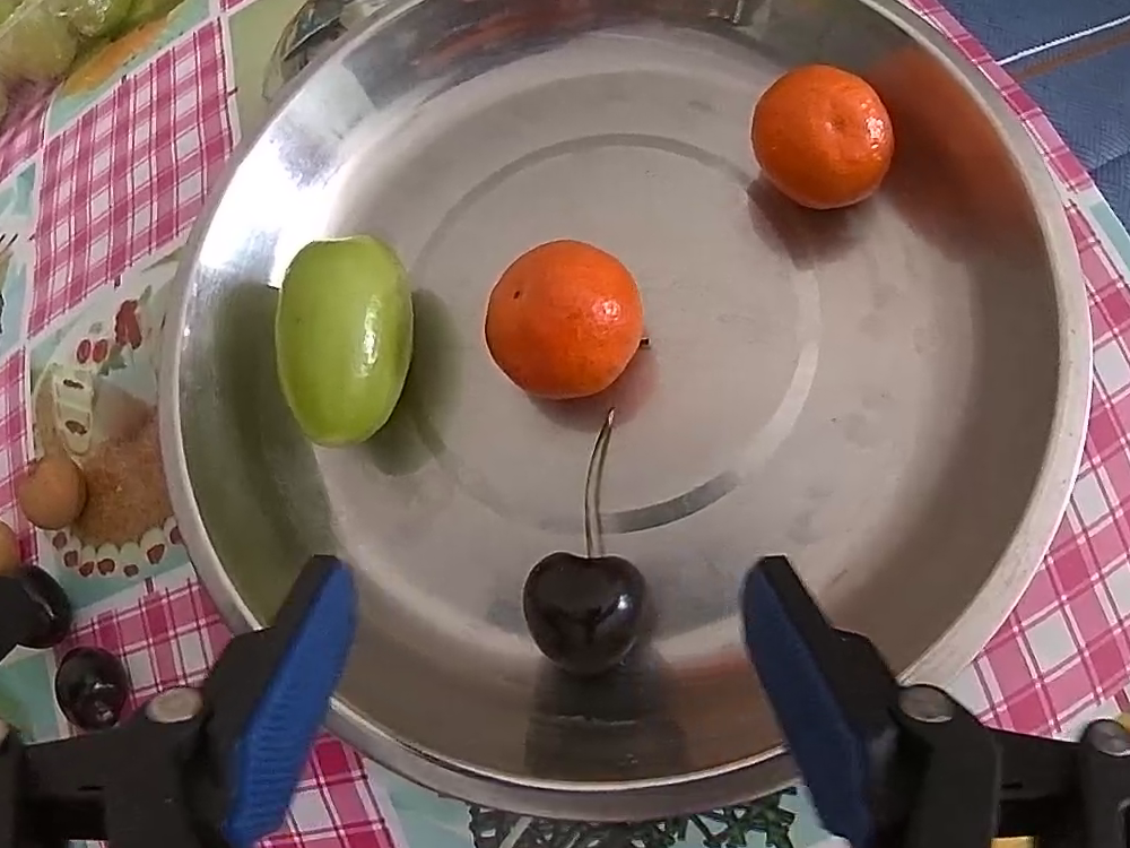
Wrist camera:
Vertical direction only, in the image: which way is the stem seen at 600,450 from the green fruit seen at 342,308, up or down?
down
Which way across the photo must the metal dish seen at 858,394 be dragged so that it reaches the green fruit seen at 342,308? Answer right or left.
left
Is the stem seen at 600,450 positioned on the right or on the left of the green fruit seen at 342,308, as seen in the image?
right
